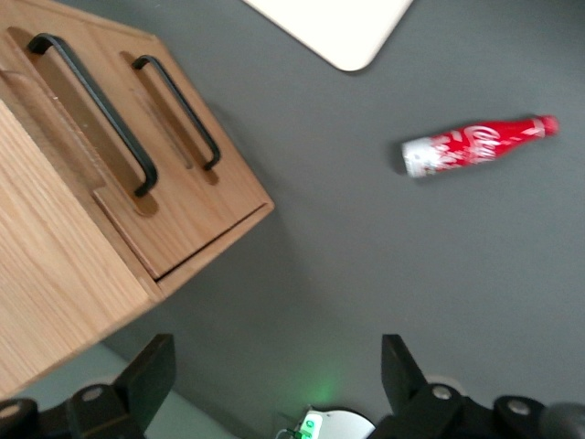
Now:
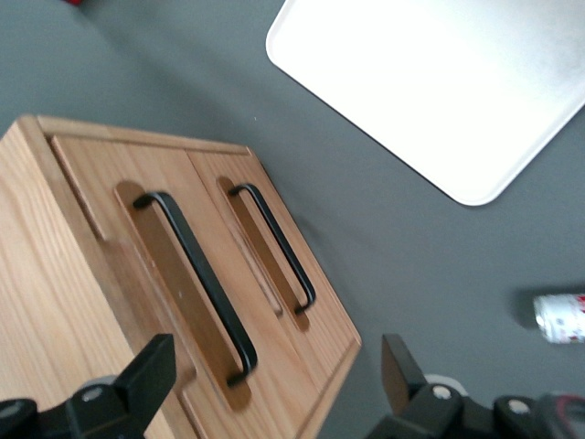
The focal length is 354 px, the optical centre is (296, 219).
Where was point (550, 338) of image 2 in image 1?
[413, 173]
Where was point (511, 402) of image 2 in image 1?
on the gripper
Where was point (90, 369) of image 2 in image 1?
[11, 181]
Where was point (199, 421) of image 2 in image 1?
[110, 211]
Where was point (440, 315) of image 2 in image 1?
[335, 174]
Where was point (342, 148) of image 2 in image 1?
[240, 29]
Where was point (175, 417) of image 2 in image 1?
[88, 204]
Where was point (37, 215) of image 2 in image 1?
out of view
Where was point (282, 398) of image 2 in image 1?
[190, 219]
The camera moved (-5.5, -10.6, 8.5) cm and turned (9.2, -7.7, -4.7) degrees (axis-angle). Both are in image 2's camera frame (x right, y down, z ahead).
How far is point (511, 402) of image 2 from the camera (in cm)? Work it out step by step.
Match in image 1: it moves with the camera, so can't triangulate
Depth by eye: about 9.0 cm
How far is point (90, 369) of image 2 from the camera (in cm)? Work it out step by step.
Match in image 1: (11, 181)
Lens distortion: small
With the camera's turn undone = (11, 181) rotated by (-9.2, 7.7, 4.7) degrees = (85, 220)
Parallax in y = 220 - 369 = -149 px
Pixels from centre = 220 - 219 = 1 px
Depth = (focal length * move down - pixels from centre * move ahead) / parallax = (354 * (-10.6) - 1 * 8.5) / (-149) = (-3752.4 - 8.5) / (-149) = -3760.9 / (-149) = 25.2 cm
